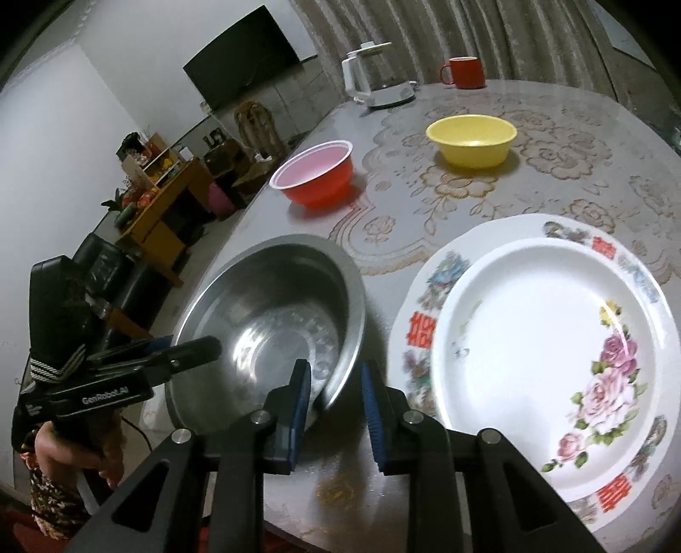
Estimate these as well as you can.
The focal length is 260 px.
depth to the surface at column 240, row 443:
0.064 m
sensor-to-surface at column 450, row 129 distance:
0.274 m
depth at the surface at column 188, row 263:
2.391 m
